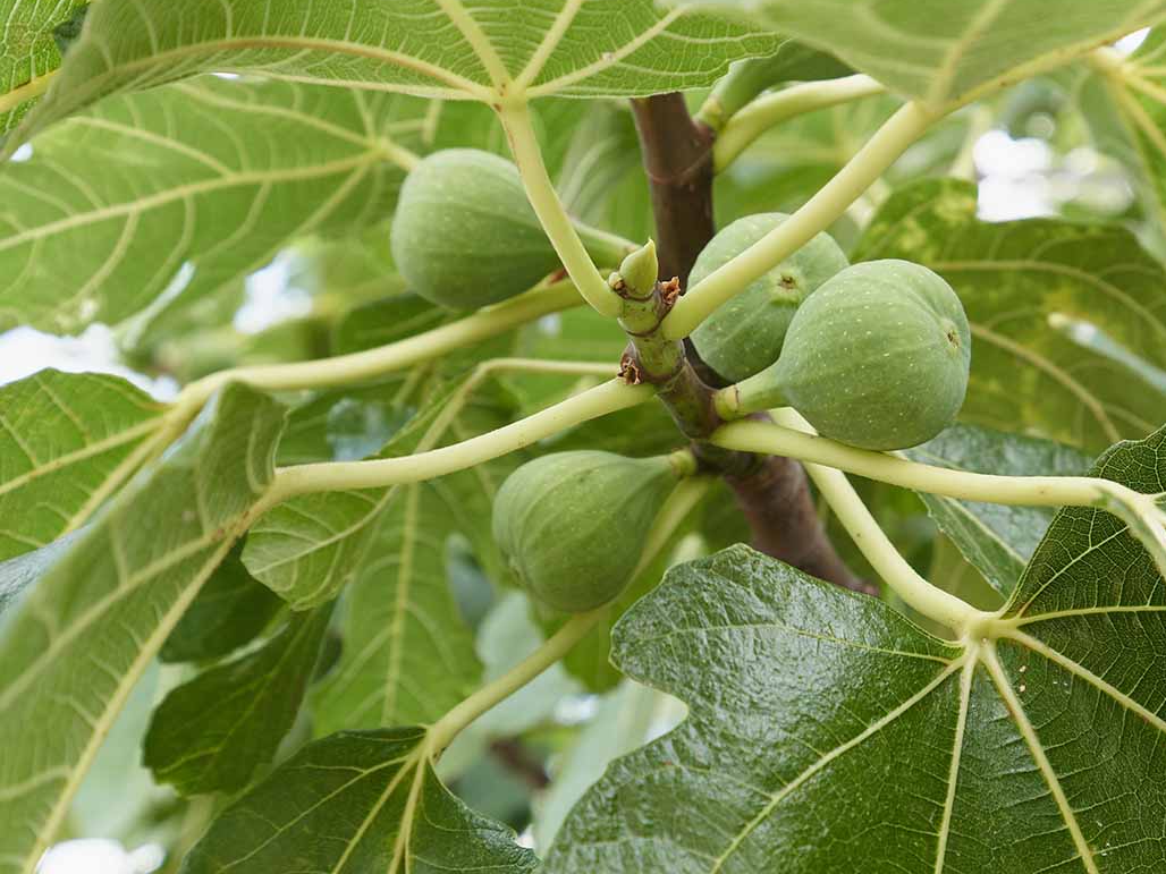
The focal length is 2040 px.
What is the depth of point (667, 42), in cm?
40.8
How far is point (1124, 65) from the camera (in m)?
0.573
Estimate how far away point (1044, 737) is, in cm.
41.5
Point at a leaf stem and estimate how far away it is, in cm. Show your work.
Pixel: (926, 473)
Edges: (714, 437), (1142, 501)
Apparent span = √((1142 − 714)² + (501 − 437)²) = 433 px
True span ≈ 8.6 cm
Distance from the camera = focal length × true span / apparent span = 2040 × 8.6 / 433 = 40.5 cm
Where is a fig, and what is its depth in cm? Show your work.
Pixel: (476, 231)
Edges: (397, 212), (615, 264)
Apparent span = √((615 − 397)² + (264 − 212)²) = 224 px
True span ≈ 5.2 cm
Distance from the camera = focal length × true span / apparent span = 2040 × 5.2 / 224 = 47.4 cm
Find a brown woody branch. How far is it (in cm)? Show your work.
Pixel: (678, 253)
Edges: (649, 98), (796, 567)
Apparent span = √((796 − 649)² + (567 − 98)²) = 491 px
True span ≈ 11.7 cm
Distance from the camera = focal length × true span / apparent span = 2040 × 11.7 / 491 = 48.6 cm
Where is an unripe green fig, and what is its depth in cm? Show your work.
Pixel: (872, 357)
Edges: (742, 409), (965, 320)
Apparent span = √((965 − 742)² + (409 − 320)²) = 240 px
True span ≈ 4.8 cm
Distance from the camera = focal length × true span / apparent span = 2040 × 4.8 / 240 = 40.8 cm
